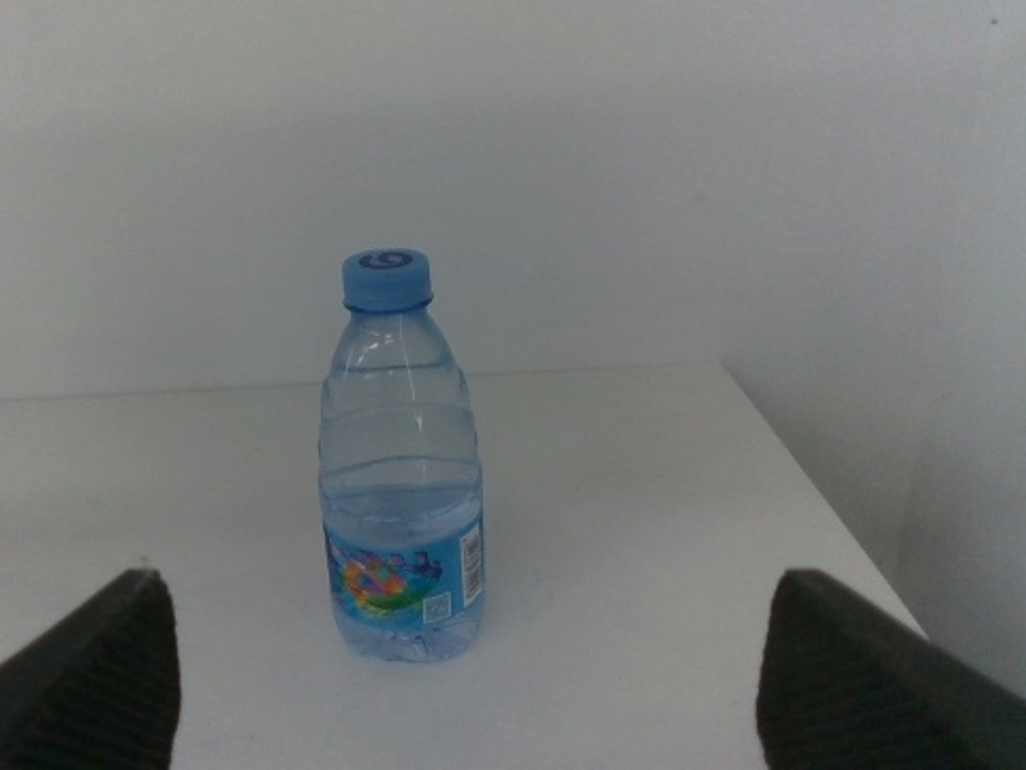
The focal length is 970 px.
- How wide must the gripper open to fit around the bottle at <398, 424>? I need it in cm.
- 6.2 cm
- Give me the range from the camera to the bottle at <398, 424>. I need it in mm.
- 358 mm
